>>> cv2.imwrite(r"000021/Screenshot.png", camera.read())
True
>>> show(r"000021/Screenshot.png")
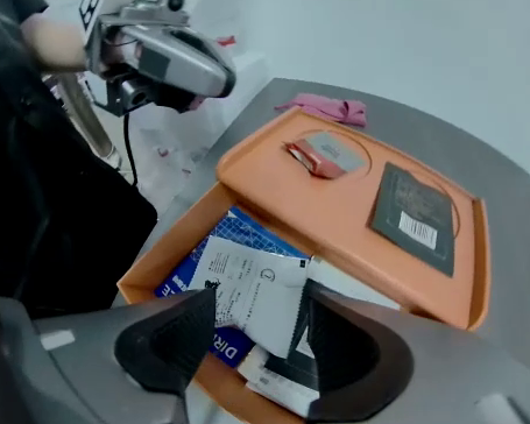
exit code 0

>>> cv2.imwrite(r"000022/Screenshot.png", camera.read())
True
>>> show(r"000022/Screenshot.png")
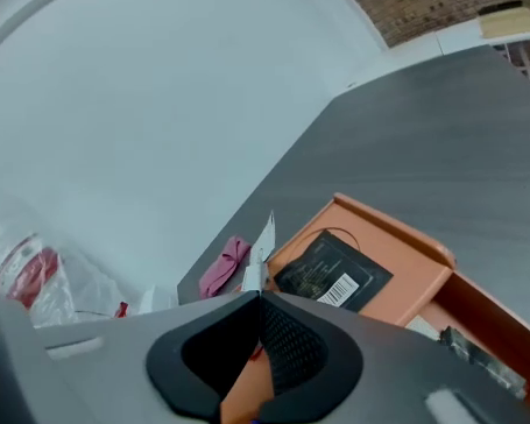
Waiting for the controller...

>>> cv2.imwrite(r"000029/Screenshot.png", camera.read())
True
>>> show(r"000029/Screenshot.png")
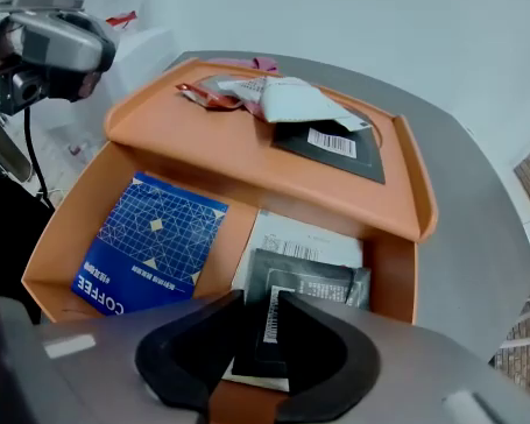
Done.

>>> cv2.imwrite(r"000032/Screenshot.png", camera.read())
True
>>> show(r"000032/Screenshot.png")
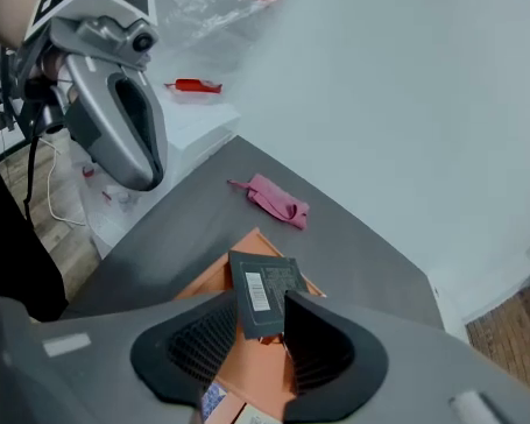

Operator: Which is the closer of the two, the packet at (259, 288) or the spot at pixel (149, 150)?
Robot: The spot at pixel (149, 150) is nearer.
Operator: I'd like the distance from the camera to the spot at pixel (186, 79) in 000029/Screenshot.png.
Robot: I'd say 14.2 cm.
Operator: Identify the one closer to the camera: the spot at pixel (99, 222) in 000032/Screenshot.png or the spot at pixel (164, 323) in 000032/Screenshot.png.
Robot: Looks like the spot at pixel (164, 323) in 000032/Screenshot.png.
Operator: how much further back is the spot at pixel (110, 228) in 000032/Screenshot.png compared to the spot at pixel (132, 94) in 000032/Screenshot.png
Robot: The spot at pixel (110, 228) in 000032/Screenshot.png is farther by 29.3 cm.
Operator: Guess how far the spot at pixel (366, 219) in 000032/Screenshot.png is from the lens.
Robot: That's 62.6 cm.
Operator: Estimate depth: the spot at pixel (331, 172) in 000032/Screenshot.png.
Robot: It's 55.2 cm away.
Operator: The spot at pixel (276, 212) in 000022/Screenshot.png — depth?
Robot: About 43.6 cm from the camera.
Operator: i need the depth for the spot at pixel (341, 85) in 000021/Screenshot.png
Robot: 45.0 cm or so.
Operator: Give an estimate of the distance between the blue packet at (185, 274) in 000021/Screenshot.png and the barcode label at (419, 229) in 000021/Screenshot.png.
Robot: ~20.3 cm
